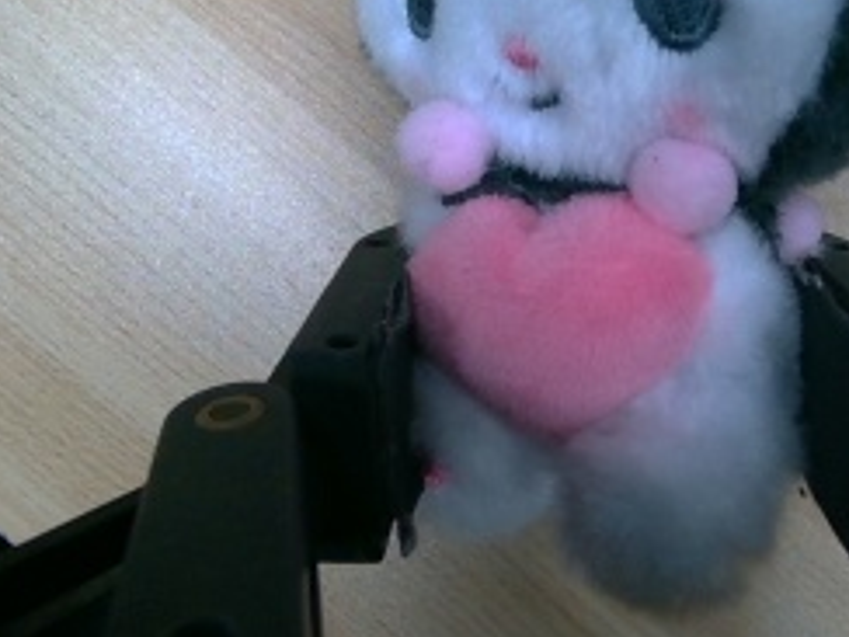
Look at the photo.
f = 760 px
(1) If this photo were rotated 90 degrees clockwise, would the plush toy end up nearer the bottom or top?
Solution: bottom
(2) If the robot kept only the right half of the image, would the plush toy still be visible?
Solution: yes
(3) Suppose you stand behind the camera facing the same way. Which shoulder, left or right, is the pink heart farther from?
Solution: left
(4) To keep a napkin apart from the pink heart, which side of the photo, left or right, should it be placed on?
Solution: left
